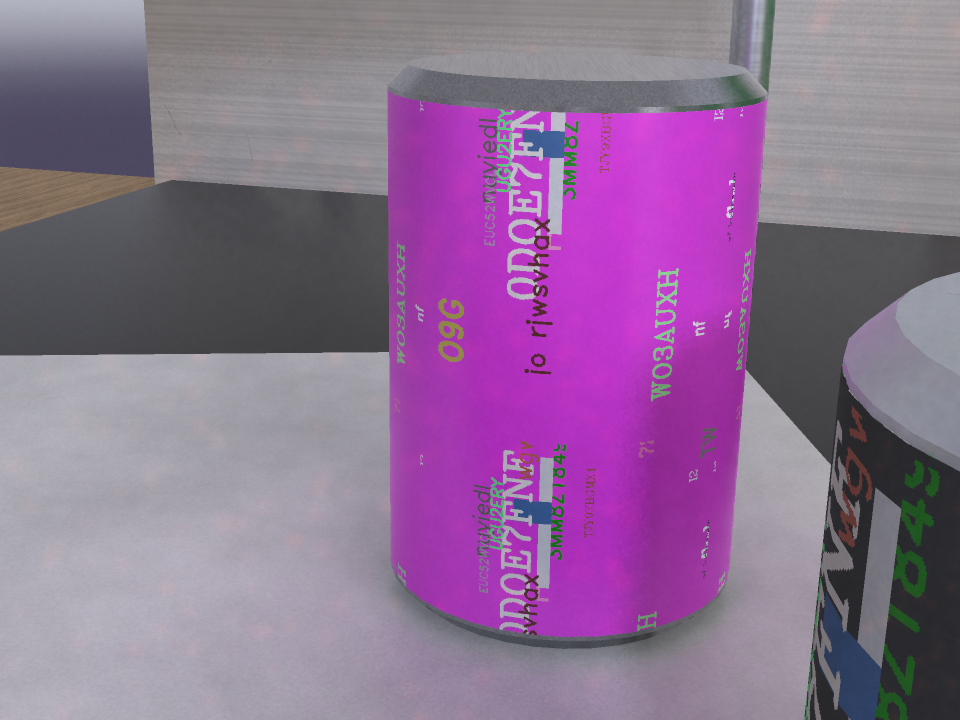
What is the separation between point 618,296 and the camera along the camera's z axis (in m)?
0.227

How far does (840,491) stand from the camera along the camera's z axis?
0.364ft

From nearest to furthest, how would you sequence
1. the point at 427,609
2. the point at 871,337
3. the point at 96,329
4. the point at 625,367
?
the point at 871,337 → the point at 625,367 → the point at 427,609 → the point at 96,329

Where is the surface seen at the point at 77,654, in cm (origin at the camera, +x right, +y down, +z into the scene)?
(-7.8, 5.7, 24.8)

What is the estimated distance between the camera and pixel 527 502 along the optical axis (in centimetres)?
24.0

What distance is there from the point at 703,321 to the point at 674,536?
0.043 meters

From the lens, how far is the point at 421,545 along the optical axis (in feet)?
0.843

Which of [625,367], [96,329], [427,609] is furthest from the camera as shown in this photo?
[96,329]

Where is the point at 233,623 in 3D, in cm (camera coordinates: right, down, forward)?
(-5.0, 5.4, 26.0)

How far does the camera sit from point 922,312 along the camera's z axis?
11.5 centimetres

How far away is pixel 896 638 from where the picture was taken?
0.330 feet

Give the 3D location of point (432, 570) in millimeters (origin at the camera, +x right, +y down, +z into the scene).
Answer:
(-9, 42, 256)

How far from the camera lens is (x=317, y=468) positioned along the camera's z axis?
1.112ft

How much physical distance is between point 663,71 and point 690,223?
3.2cm

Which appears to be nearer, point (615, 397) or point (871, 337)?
point (871, 337)

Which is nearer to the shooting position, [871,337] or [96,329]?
[871,337]

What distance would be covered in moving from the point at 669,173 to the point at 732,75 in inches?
1.01

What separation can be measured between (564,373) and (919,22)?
20.08 inches

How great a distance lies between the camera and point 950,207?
682 mm

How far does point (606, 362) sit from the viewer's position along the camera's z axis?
23.1 centimetres

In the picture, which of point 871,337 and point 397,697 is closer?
point 871,337

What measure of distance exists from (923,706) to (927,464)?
1.9 centimetres

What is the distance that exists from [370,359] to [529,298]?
208 mm
